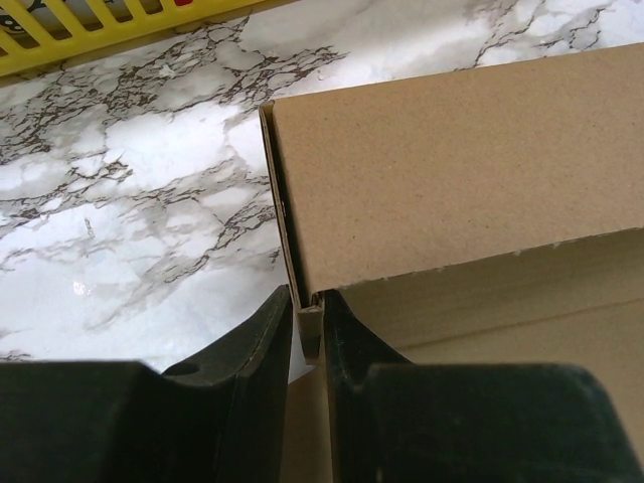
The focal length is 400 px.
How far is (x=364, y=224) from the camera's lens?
0.093 meters

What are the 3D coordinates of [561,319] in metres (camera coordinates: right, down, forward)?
(0.102, 0.031, 0.168)

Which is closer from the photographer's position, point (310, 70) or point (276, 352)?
point (276, 352)

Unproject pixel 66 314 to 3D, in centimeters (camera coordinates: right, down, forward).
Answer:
(-10.8, 2.9, 16.4)

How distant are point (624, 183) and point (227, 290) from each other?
14.1 cm

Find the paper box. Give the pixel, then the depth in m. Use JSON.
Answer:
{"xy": [453, 172], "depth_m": 0.098}

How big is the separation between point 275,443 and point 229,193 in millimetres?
116

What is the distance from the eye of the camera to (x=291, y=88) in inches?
7.86

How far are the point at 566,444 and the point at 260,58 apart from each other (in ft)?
0.703

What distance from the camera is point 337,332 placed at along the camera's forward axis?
0.096 meters

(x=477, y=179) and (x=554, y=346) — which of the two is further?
(x=554, y=346)

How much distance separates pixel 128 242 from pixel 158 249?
1.4 centimetres

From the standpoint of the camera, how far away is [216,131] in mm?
191

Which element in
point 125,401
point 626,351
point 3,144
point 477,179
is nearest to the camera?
point 125,401

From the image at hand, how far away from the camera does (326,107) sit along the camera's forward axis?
105 mm

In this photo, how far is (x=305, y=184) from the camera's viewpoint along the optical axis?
0.097 m

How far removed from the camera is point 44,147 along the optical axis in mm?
186

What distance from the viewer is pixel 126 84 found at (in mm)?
197
